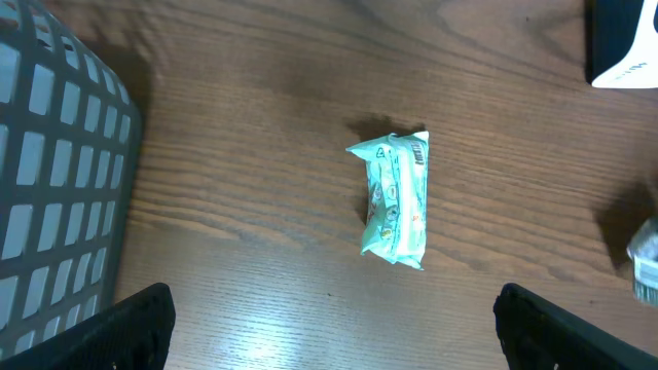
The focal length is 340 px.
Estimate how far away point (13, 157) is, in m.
0.152
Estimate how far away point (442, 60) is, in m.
0.333
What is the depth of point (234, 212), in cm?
31.4
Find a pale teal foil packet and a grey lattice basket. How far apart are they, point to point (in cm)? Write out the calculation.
Pale teal foil packet: at (394, 154), depth: about 28.3 cm
Grey lattice basket: at (69, 117), depth: about 18.8 cm
Gap in the image plane: about 20.3 cm
Depth gap = 28.3 - 18.8 = 9.5 cm
Straight-line distance = sqrt(gap in the image plane^2 + depth gap^2) = sqrt(20.3^2 + 9.5^2) = 22.4 cm
